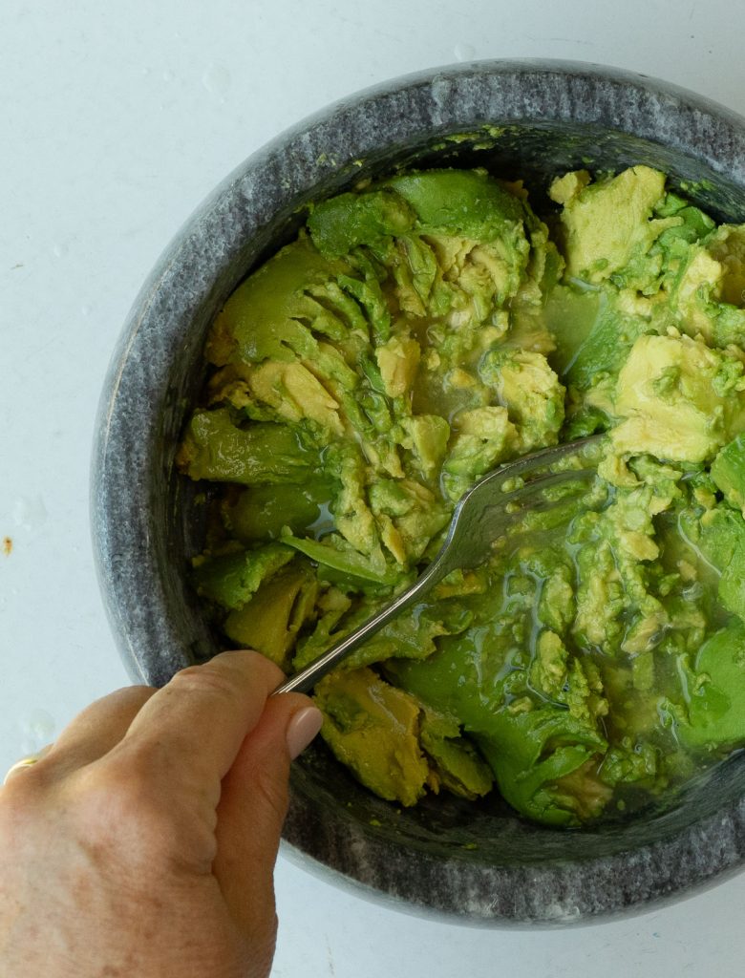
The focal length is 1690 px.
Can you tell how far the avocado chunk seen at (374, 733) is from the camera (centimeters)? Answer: 47.6
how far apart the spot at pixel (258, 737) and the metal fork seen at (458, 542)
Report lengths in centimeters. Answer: 9.5
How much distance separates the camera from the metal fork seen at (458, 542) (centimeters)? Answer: 47.3
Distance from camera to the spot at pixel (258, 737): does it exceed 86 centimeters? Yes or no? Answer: no
